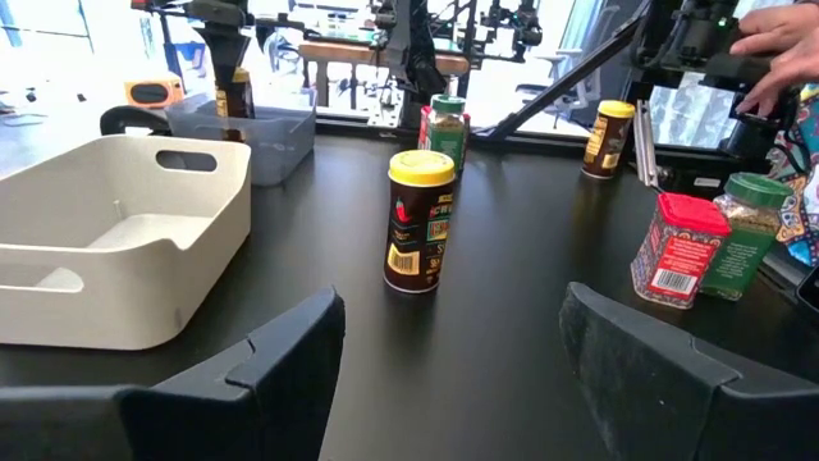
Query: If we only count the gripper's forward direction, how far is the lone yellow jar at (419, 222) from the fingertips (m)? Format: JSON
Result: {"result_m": 0.214}
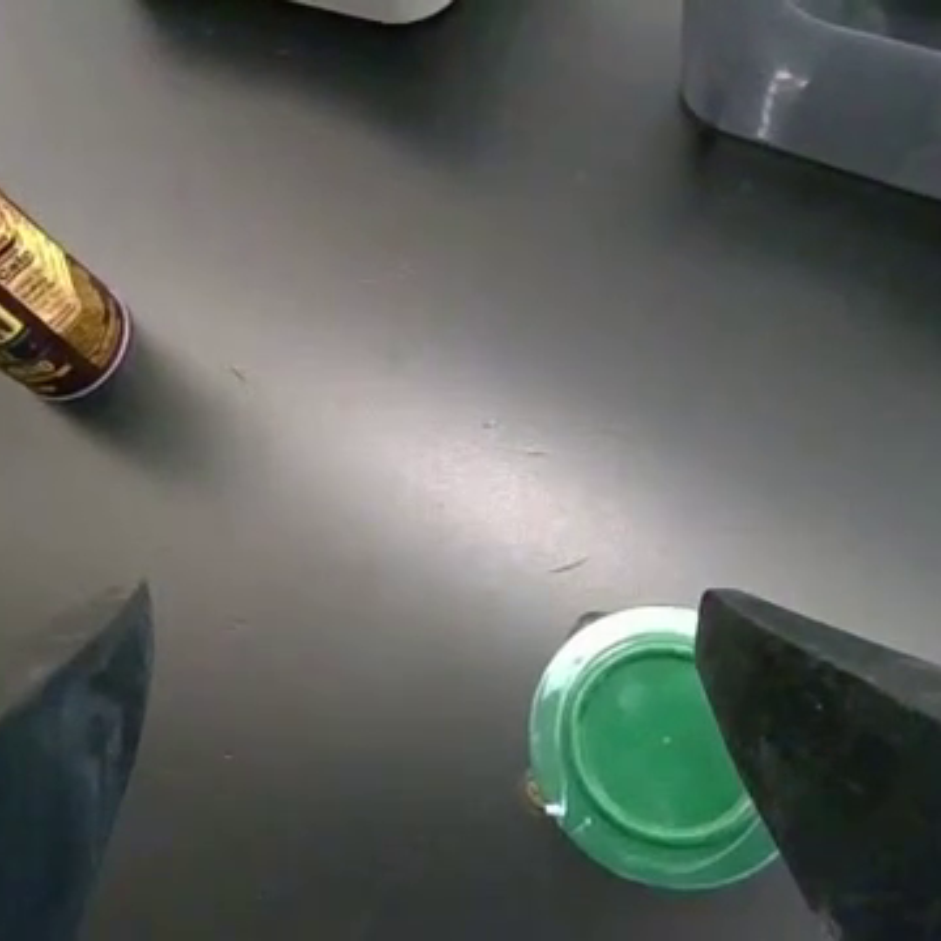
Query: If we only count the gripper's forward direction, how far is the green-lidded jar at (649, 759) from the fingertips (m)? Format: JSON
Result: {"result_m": 0.016}
